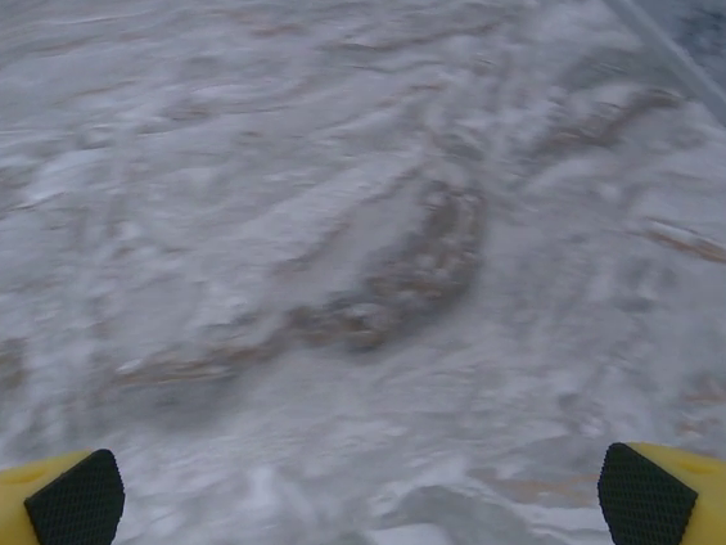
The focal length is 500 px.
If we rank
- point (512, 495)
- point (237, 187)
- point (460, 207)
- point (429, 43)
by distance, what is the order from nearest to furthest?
point (512, 495) → point (460, 207) → point (237, 187) → point (429, 43)

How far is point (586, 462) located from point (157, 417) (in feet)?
0.631

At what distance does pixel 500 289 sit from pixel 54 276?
0.242 meters

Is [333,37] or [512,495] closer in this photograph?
[512,495]

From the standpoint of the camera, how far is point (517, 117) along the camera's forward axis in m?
0.282

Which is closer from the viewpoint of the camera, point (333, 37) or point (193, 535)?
point (193, 535)

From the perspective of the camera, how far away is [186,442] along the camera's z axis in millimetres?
229

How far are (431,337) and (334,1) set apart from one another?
247 mm

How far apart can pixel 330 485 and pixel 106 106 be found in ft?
0.926

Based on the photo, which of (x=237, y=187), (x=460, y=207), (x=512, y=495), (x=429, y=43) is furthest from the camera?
(x=429, y=43)

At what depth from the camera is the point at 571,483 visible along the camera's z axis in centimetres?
20.1

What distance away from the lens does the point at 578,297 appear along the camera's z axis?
0.234 meters

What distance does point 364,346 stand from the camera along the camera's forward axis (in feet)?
0.778

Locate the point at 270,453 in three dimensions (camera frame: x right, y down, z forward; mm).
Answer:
(-41, 81, 222)

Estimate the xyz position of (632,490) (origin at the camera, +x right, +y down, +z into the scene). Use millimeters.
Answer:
(46, 37, 84)

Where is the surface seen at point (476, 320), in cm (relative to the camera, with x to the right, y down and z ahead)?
(5.3, 2.3, 23.6)

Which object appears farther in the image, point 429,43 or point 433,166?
point 429,43

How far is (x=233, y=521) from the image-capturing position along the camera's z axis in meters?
0.212

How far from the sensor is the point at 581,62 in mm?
293

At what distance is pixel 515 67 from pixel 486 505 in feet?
0.786

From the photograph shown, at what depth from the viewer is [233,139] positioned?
0.996ft

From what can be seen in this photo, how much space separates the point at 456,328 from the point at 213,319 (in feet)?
0.397

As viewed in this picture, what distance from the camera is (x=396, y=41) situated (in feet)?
1.050
